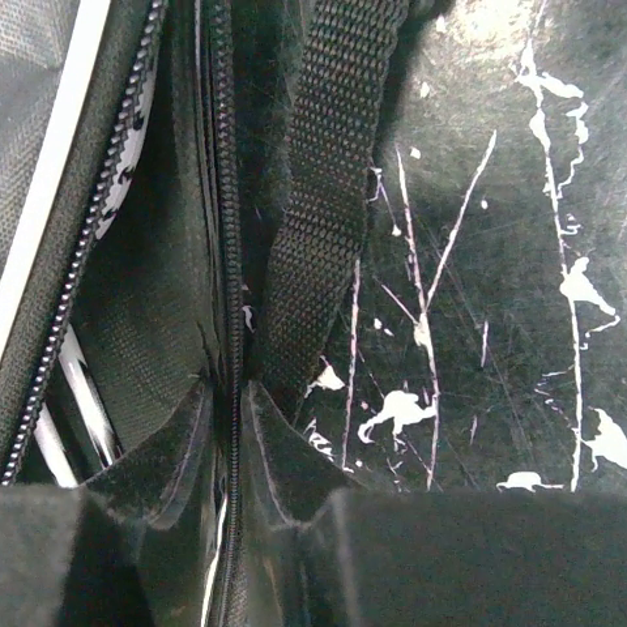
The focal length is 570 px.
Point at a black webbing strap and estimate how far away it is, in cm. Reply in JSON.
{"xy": [353, 29], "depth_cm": 10.1}
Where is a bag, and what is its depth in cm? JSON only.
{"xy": [7, 301], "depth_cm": 11.6}
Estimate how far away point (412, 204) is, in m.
0.111
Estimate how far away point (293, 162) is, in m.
0.118
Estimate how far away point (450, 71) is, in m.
0.098
